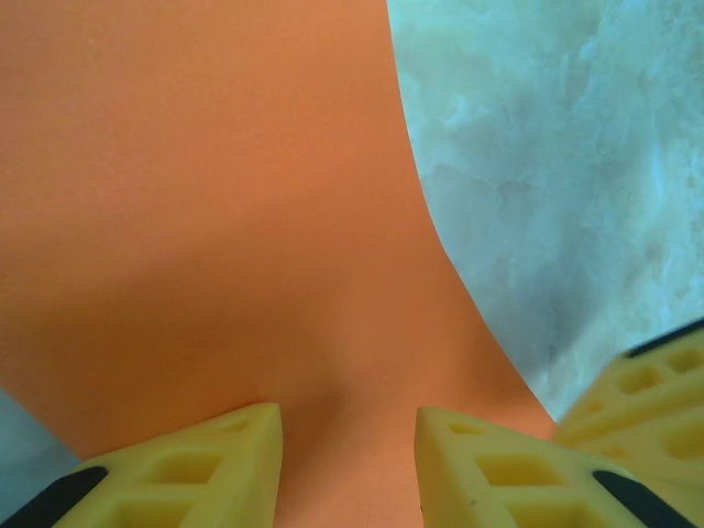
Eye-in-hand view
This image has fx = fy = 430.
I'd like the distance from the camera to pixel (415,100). The depth is 12.1cm.
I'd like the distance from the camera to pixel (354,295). The depth is 10.9cm.
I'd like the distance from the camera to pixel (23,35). The depth is 7.0cm.
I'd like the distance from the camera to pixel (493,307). The depth is 14.1cm.
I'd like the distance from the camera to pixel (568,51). The depth is 16.9cm.
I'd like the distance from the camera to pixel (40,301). The depth is 7.1cm.
